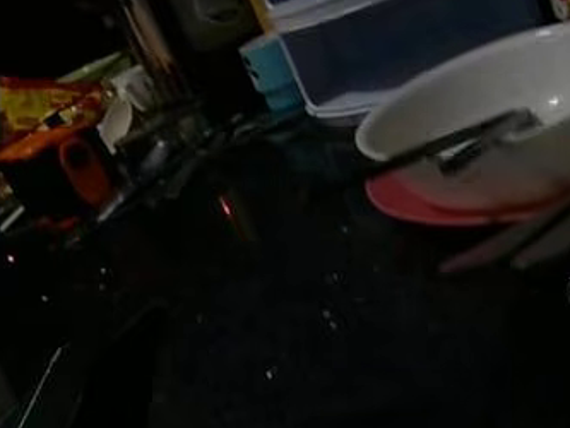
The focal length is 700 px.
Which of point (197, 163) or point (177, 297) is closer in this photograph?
point (177, 297)

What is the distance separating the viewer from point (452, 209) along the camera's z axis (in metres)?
0.34

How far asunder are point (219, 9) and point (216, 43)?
1.61 inches

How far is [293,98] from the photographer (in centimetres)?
78.7

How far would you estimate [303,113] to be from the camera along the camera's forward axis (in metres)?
0.73

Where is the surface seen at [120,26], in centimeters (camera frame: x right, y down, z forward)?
(-20.0, -23.0, 84.7)

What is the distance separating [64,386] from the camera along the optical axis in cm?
7.9

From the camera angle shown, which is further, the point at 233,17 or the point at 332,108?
the point at 233,17

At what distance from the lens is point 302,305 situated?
13.33 inches

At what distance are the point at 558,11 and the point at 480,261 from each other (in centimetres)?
34.6

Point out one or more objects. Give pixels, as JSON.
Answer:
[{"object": "bowl", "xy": [522, 108]}]

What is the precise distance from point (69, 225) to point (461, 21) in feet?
1.40

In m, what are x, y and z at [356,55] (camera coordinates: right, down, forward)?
(0.066, -0.147, 0.631)

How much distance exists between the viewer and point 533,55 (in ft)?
1.39

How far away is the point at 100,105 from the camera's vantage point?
3.850ft

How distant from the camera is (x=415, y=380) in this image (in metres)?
0.25

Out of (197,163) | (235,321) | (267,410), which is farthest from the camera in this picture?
(197,163)

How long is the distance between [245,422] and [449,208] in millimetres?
146
